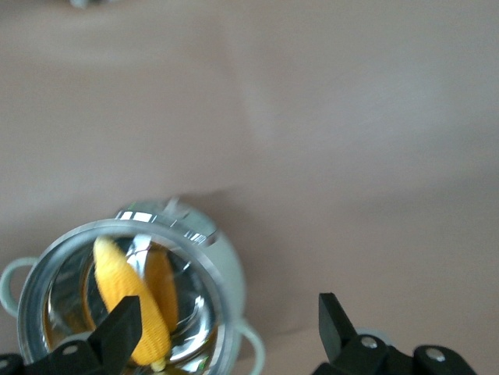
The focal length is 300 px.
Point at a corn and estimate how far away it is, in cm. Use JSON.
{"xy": [158, 275], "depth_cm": 35.2}
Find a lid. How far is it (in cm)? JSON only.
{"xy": [61, 308], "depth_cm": 35.6}
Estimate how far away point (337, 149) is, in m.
0.427
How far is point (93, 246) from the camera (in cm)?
34.8
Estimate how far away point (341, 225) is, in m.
0.435
